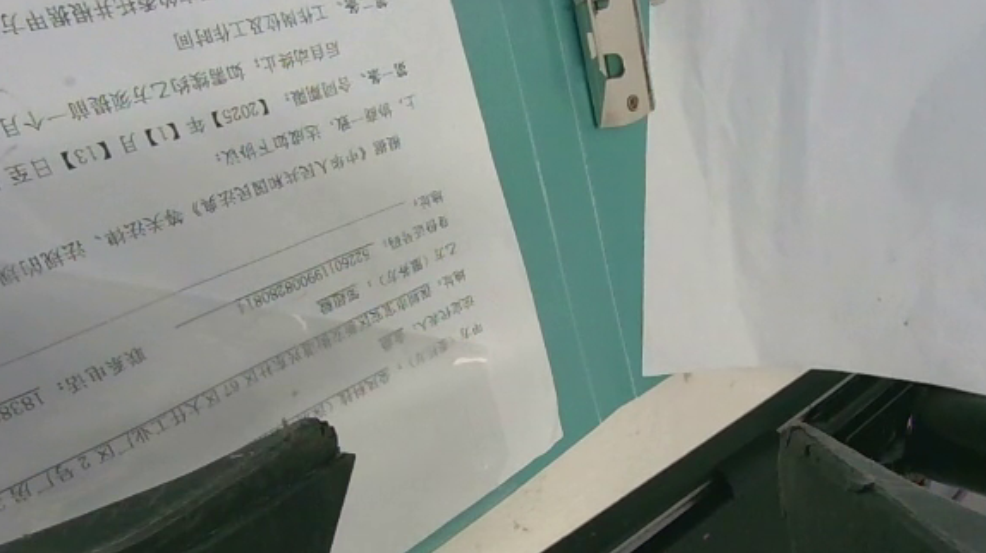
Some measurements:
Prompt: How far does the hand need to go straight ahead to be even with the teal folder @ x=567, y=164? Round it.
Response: 5 in

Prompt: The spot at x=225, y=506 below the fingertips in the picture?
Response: yes

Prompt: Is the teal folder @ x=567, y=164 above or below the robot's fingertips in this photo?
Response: above

